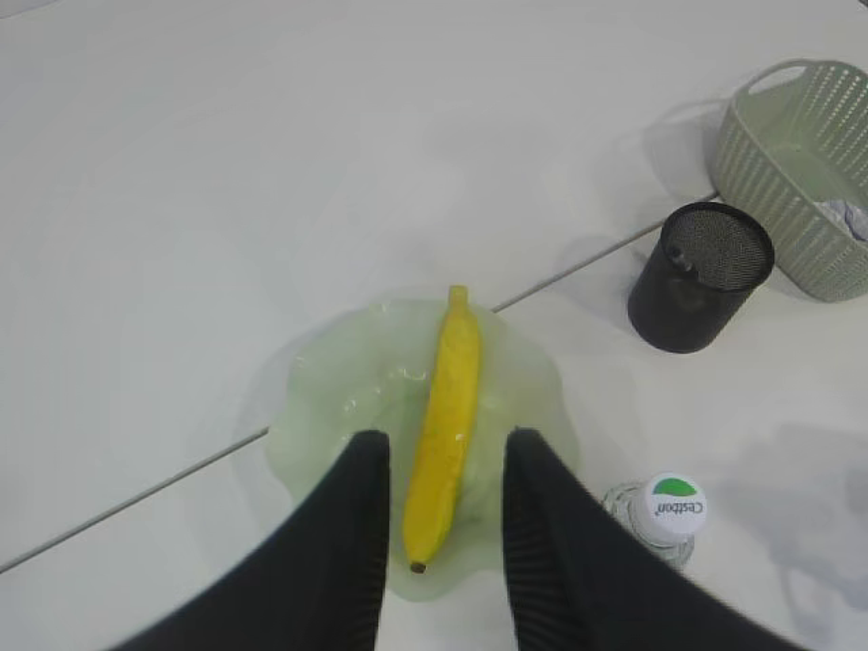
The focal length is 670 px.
Q: What's the distance between the gripper's fingertips and the yellow banana at (446,408)?
[1] 38.4 centimetres [2] 27.4 centimetres
A: [1] 38.4 centimetres
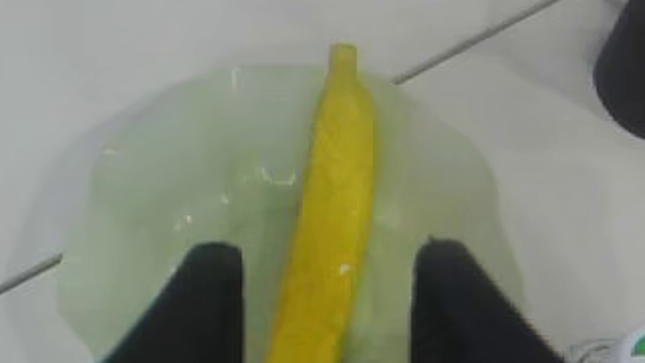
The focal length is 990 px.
Q: What's the distance between the gripper's fingertips and the banana at (333,206)?
[1] 38.7 centimetres [2] 80.1 centimetres
A: [1] 38.7 centimetres
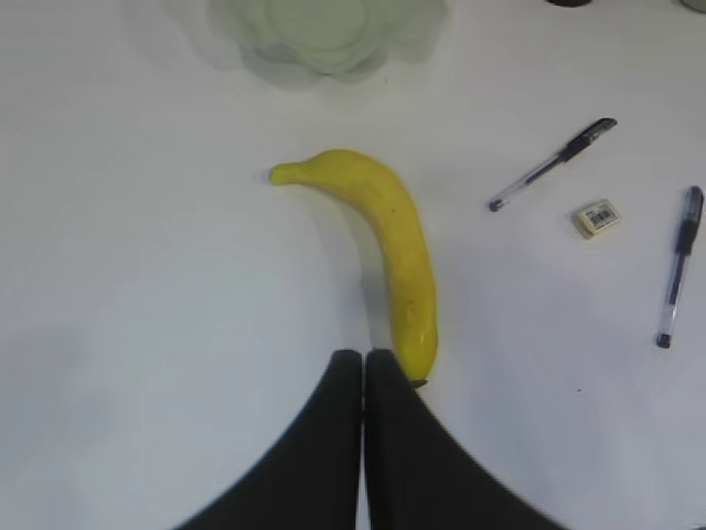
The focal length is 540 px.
Q: What's the distance between the gripper's fingertips and the banana at (389,236)?
[1] 14.8 centimetres [2] 27.2 centimetres
A: [2] 27.2 centimetres
